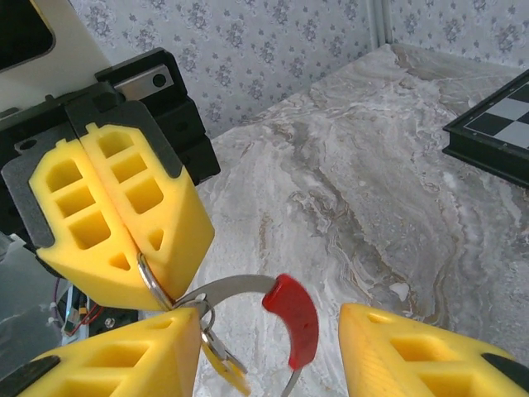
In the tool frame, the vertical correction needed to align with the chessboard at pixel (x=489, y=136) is 30 mm down.
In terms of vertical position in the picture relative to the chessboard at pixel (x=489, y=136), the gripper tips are further down.
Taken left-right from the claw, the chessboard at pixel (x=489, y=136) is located 284 mm right.
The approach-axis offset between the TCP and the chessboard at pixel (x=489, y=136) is 330 mm.
